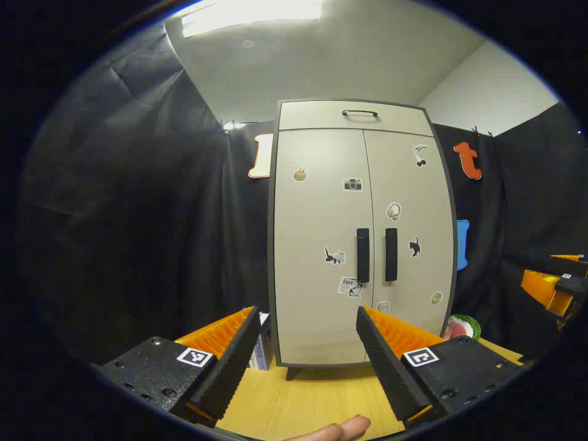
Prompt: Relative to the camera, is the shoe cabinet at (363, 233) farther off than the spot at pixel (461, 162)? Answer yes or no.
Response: no

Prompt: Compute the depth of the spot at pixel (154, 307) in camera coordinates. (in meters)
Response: The spot at pixel (154, 307) sits about 0.466m away.

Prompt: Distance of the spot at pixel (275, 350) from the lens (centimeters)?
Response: The depth is 43.4cm.

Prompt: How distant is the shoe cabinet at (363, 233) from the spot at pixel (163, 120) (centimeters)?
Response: Close to 72.3cm.

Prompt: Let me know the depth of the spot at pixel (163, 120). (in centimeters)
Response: 45.9cm or so.

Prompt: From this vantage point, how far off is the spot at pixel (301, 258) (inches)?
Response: Looks like 17.9in.

